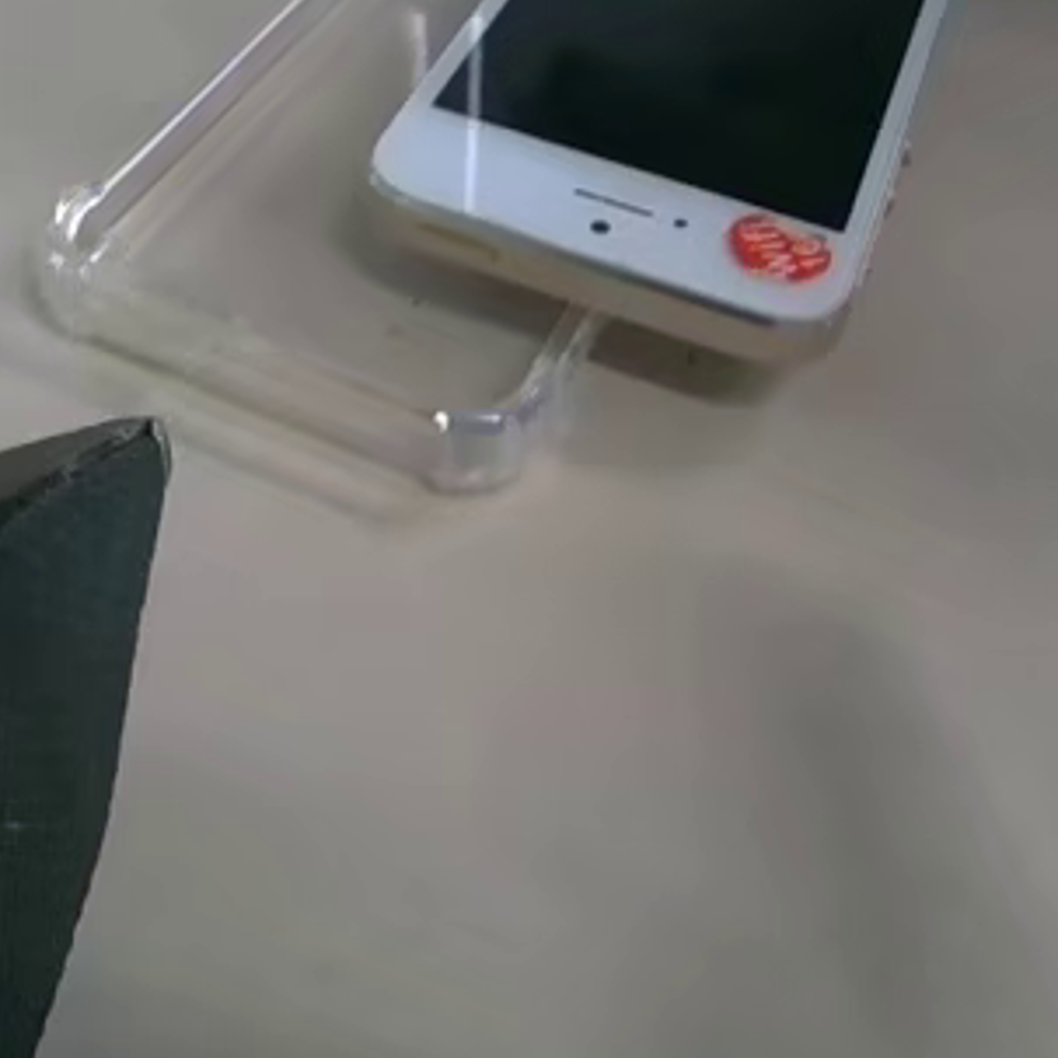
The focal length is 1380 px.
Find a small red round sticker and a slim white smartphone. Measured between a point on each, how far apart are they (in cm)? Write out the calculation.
Small red round sticker: at (780, 253), depth ≈ 14.7 cm
Slim white smartphone: at (654, 137), depth ≈ 16.0 cm
Difference in the image plane ≈ 1.9 cm
Depth difference = 16.0 − 14.7 = 1.3 cm
Total distance = √(difference in the image plane² + depth difference²) = √(1.9² + 1.3²) = 2.3 cm
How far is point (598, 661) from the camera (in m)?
0.122
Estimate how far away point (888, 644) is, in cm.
12.5
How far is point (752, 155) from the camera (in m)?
0.159
